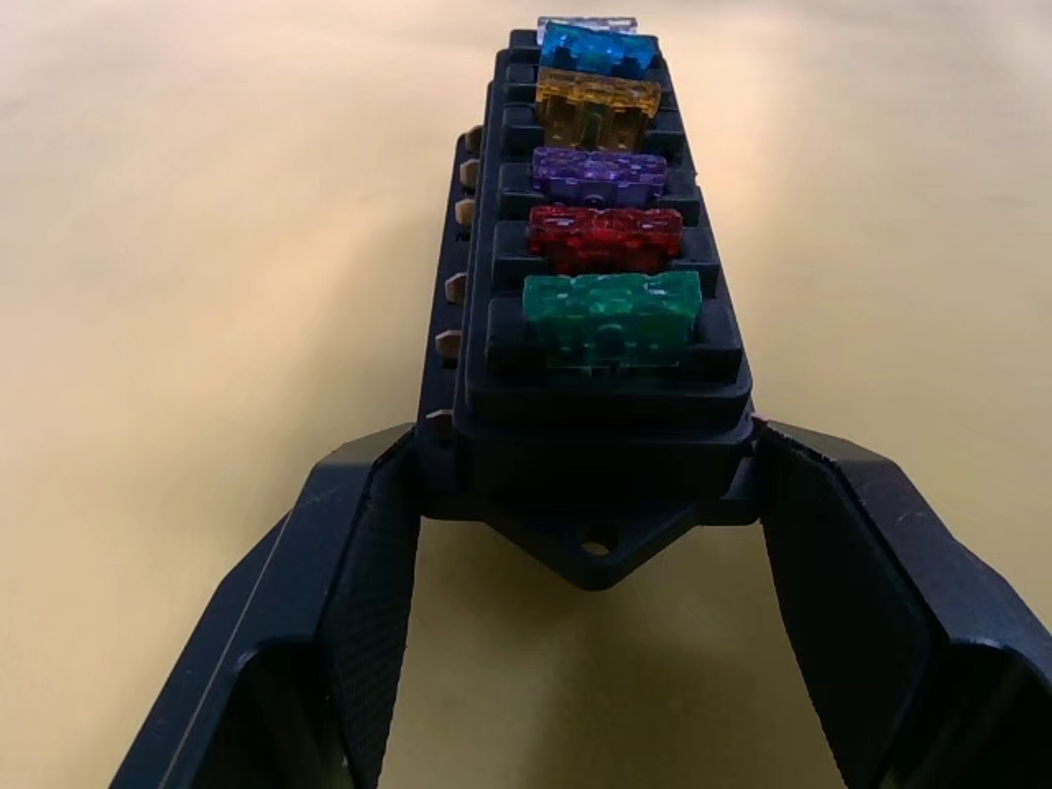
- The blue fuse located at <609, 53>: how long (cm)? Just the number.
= 2.2
